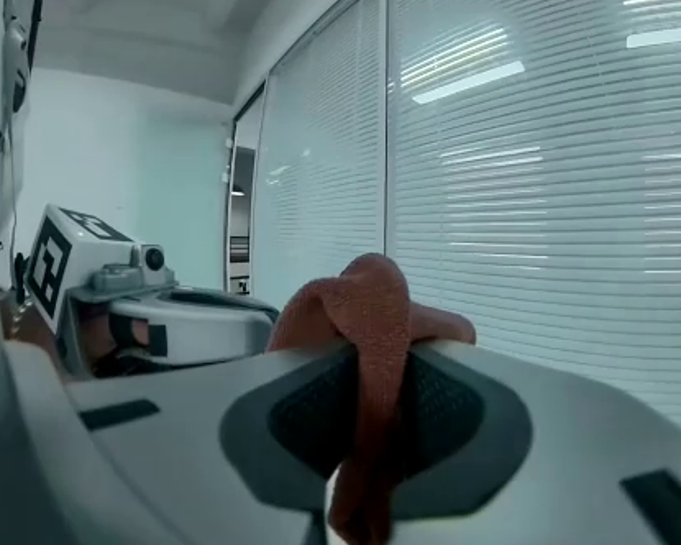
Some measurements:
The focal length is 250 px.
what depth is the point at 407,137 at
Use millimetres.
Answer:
I'd estimate 581 mm.
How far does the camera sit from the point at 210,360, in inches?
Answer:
Roughly 6 in.
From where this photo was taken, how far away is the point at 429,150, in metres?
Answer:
Estimated at 0.54 m.
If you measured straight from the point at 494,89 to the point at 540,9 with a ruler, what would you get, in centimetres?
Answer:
Somewhere around 24 cm.
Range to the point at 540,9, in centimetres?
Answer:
Its depth is about 23 cm.
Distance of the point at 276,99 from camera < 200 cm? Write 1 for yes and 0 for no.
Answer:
1
